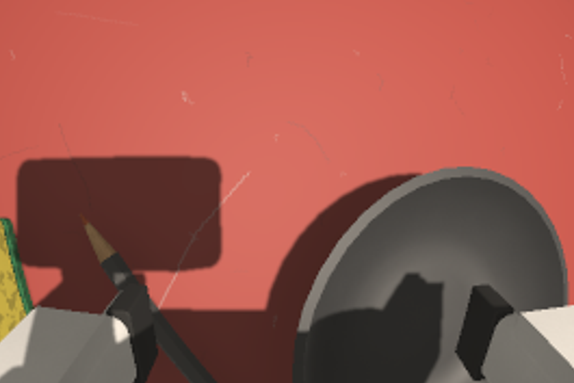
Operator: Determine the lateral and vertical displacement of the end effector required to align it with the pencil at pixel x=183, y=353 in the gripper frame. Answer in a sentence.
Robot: To center the pencil at pixel x=183, y=353 on the tool axis, the gripper moves 40 millimeters to the left and 18 millimeters down.
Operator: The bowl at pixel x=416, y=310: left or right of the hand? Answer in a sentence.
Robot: To line up with the bowl at pixel x=416, y=310, the gripper must shift right.
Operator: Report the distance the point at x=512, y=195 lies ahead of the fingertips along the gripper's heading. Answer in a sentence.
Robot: The gripper's remaining advance to be level with the point at x=512, y=195 is 23 millimeters.
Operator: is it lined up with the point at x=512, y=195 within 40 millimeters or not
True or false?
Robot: false
